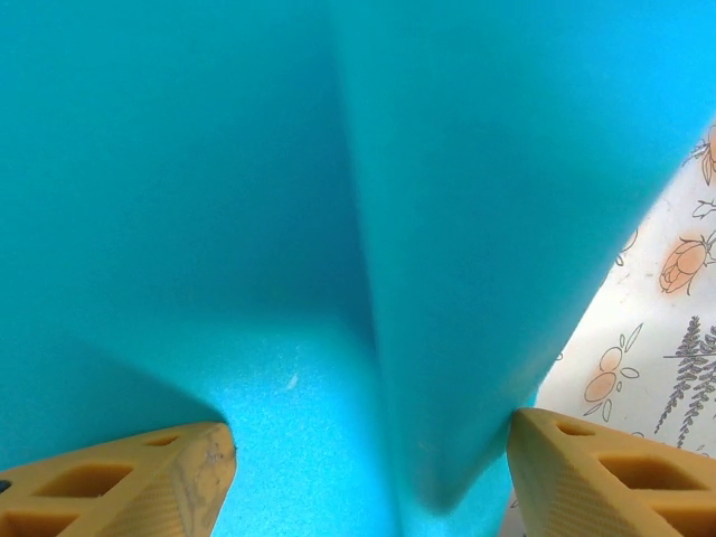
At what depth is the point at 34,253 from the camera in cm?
6.4

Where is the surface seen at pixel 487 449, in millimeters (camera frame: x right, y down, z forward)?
(33, 45, 109)

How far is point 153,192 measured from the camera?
0.220 ft

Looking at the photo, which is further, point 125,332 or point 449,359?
point 449,359

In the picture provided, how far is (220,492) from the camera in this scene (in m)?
0.089

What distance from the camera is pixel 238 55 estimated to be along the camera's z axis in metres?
0.064

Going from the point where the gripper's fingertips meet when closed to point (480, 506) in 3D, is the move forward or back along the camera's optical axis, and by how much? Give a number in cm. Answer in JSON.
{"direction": "forward", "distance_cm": 2.7}

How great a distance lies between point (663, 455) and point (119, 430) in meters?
0.092

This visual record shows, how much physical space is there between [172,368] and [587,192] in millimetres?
92

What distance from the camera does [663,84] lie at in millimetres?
92

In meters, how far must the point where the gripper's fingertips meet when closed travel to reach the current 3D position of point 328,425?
0.008

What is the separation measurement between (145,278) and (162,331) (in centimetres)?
1.0

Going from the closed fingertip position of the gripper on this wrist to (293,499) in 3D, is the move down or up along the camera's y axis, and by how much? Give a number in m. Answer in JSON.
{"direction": "down", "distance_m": 0.018}

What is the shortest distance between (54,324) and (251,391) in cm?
3.5

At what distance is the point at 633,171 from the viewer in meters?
0.100

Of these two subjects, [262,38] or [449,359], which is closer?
[262,38]

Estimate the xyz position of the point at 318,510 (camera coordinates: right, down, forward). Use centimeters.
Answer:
(-0.8, 5.8, 10.5)

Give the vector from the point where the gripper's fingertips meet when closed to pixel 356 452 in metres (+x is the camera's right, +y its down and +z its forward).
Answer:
(-0.001, 0.008, 0.008)

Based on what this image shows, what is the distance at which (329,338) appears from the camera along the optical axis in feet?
0.285

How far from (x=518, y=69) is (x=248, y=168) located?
0.051m

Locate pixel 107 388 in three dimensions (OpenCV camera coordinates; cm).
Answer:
(-4.3, 2.1, 7.6)

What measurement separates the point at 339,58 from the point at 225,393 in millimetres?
63

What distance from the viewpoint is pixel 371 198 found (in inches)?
3.11

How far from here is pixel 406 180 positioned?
8.0 centimetres
